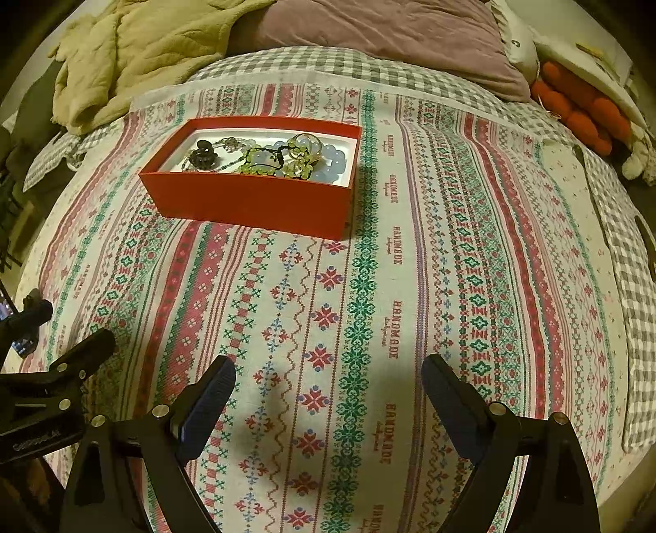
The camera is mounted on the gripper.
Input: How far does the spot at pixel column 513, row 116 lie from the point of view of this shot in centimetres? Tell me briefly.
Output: Somewhere near 31.9 centimetres.
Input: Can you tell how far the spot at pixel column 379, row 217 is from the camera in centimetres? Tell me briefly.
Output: About 21.3 centimetres.
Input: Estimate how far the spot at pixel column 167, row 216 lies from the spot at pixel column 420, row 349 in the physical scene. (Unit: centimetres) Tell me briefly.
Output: About 24.8 centimetres.
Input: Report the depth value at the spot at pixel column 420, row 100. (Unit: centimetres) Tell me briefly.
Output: The spot at pixel column 420, row 100 sits about 28.0 centimetres away.
